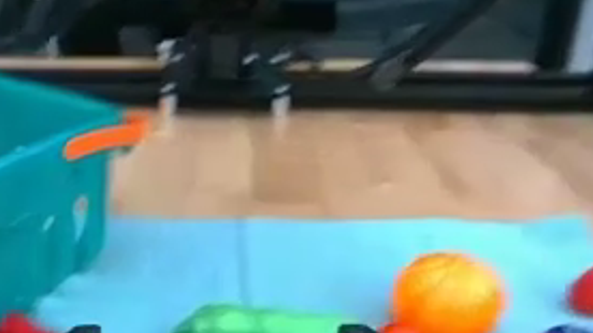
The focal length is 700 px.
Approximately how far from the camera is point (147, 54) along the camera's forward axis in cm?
97.3

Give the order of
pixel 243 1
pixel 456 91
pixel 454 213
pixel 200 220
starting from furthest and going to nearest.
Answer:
pixel 456 91
pixel 243 1
pixel 454 213
pixel 200 220

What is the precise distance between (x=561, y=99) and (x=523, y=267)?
12.79 inches

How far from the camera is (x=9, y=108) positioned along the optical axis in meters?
0.42

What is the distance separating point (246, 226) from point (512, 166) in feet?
0.80

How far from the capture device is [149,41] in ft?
3.16

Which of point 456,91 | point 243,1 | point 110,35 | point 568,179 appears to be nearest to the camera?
point 568,179

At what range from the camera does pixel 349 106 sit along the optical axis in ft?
2.28

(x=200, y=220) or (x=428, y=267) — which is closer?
(x=428, y=267)

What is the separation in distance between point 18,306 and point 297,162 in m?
0.28

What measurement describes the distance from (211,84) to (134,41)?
1.125 ft

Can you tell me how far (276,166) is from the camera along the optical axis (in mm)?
562

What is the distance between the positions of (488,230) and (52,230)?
27.9 centimetres

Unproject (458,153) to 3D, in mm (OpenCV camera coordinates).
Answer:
(128, -9, 609)

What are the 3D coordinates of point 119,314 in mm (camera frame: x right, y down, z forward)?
(-93, 78, 353)

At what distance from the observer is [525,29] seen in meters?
0.74

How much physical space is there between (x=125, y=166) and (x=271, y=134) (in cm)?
14.3

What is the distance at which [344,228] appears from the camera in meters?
0.46

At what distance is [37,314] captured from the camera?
34.3 centimetres

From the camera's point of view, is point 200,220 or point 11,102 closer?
point 11,102

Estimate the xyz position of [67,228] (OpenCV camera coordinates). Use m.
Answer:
(-0.120, 0.032, 0.351)

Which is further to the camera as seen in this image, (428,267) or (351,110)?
(351,110)

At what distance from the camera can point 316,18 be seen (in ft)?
3.13
